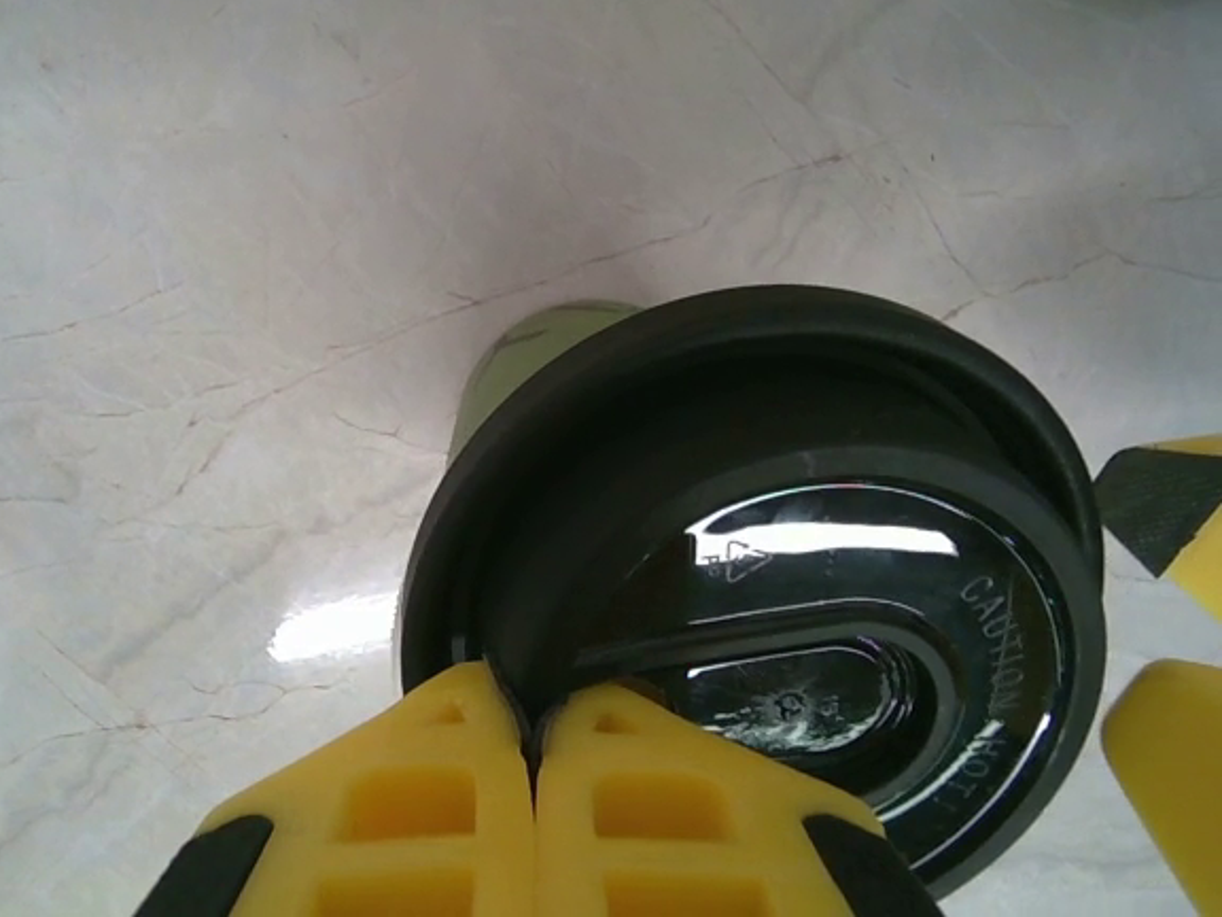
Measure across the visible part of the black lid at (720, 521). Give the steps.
Real span ≈ 7.6 cm
Edges: (481, 428), (1102, 671)
Apparent span = √((1102 − 481)² + (671 − 428)²) = 667 px
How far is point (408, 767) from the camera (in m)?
0.071
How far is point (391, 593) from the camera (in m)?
0.225
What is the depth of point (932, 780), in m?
0.102
